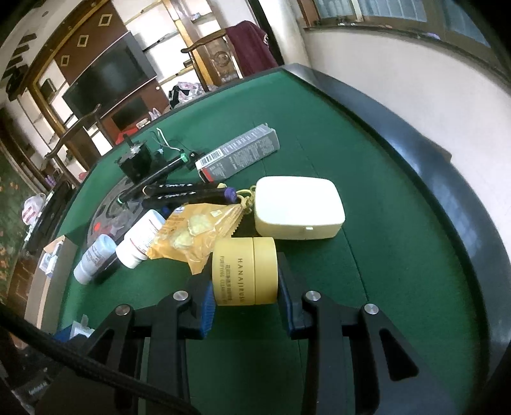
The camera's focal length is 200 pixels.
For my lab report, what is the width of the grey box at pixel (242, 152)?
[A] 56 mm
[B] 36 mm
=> [B] 36 mm
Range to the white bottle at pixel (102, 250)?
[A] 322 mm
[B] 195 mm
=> [B] 195 mm
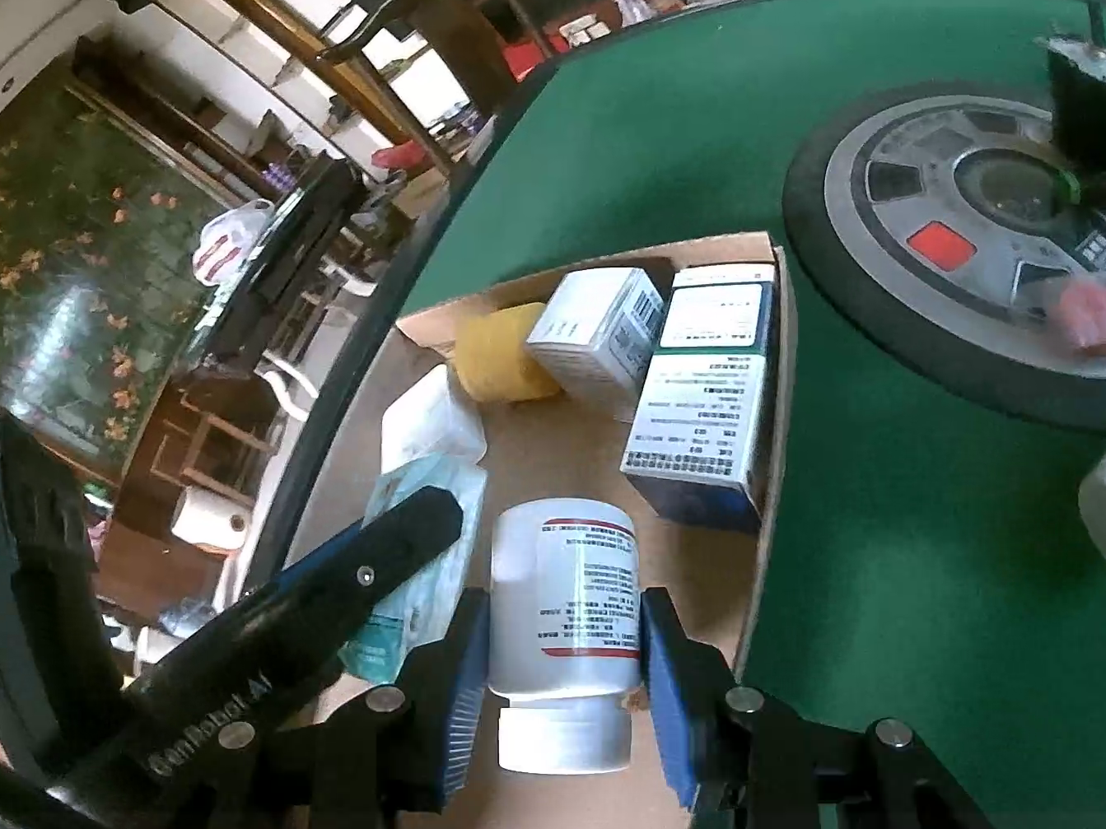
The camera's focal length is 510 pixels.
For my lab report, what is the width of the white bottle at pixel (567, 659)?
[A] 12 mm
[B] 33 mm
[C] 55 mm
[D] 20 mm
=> [B] 33 mm
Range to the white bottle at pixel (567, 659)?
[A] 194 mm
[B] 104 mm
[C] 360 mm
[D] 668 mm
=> [B] 104 mm
